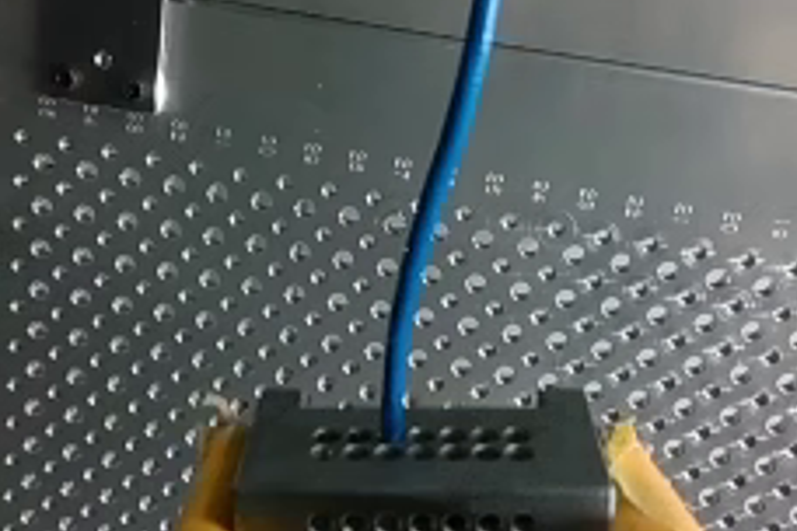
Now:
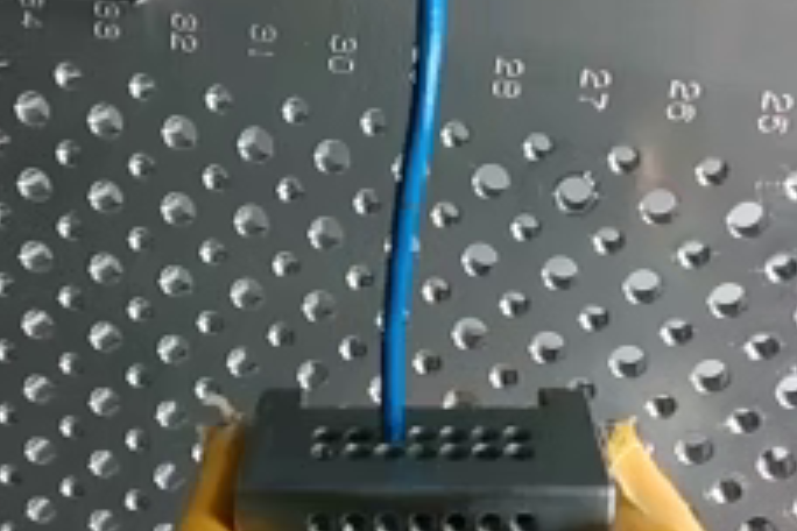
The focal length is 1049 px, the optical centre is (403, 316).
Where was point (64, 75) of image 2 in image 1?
[107, 151]
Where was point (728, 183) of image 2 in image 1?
[474, 219]
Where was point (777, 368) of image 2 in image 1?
[504, 321]
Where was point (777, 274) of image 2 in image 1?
[501, 269]
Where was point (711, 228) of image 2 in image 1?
[466, 243]
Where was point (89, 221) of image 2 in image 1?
[116, 236]
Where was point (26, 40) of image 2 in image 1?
[85, 131]
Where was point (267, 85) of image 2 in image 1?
[225, 160]
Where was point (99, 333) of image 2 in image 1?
[118, 303]
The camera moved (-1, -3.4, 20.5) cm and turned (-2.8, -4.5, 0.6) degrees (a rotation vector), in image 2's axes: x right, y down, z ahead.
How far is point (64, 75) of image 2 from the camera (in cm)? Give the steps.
Match in image 1: (107, 151)
Lens distortion: small
With the camera's turn undone = (107, 151) rotated by (2.8, 4.5, -0.6) degrees = (190, 104)
Disparity in x = 190 - 64 = 126 px
Pixels from centre = 190 - 403 = -213 px
Depth = (focal length * move right - pixels from centre * move ahead) / disparity = (1049 * (-1) - (-213) * 20.5) / 126 = (-1049 - (-4366.5)) / 126 = 3317.5 / 126 = 26.3 cm
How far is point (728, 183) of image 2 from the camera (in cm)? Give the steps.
Match in image 1: (474, 219)
Lens distortion: small
With the camera's turn undone = (474, 219) rotated by (2.8, 4.5, -0.6) degrees = (557, 165)
Disparity in x = 557 - 728 = -171 px
Pixels from centre = 557 - 403 = 154 px
Depth = (focal length * move right - pixels from centre * move ahead) / disparity = (1049 * (-1) - 154 * 20.5) / (-171) = (-1049 - 3157) / (-171) = -4206 / (-171) = 24.6 cm
